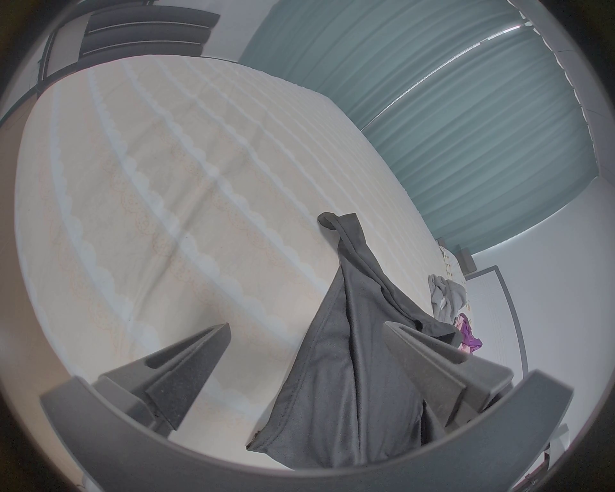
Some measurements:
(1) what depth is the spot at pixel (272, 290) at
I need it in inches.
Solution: 6.4 in
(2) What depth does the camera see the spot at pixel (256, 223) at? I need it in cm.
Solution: 18.0 cm
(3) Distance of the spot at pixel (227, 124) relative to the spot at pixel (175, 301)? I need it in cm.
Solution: 25.8 cm
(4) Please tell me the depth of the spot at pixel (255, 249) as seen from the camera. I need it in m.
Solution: 0.168 m
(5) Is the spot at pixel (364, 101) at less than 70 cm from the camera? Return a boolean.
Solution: False
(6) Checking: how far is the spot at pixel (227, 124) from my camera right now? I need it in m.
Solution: 0.209 m
